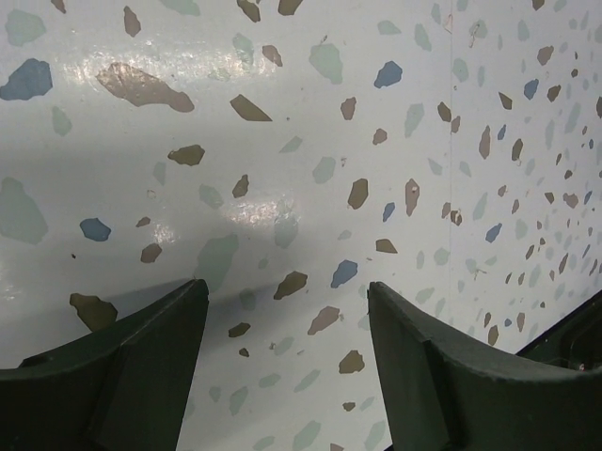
(1) the camera and the spot at pixel (x=280, y=340) less than 5.5 inches apart? Format: JSON
Solution: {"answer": false}
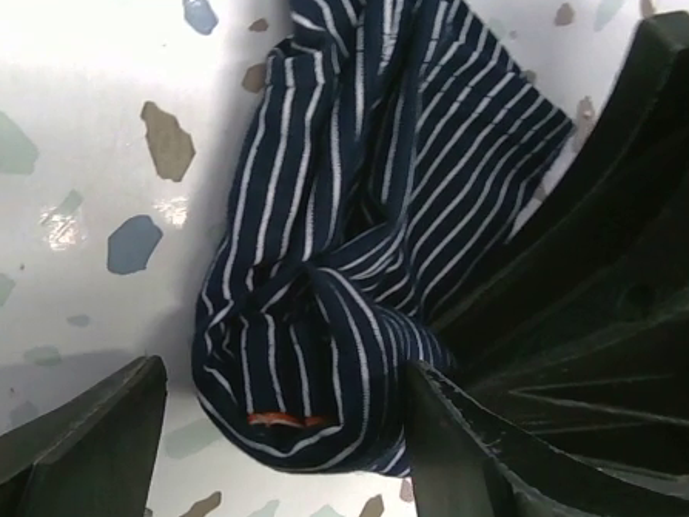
(2) the camera and the spot at pixel (x=393, y=223) less than 3 inches apart? Format: JSON
Solution: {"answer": false}
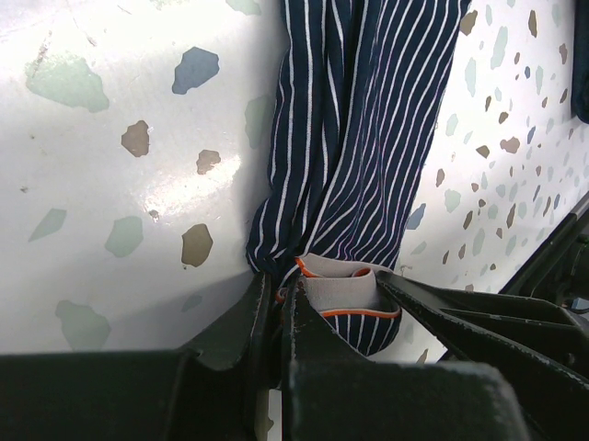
(3) the camera and the spot at pixel (x=265, y=255) less than 10 inches apart? Format: JSON
Solution: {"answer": true}
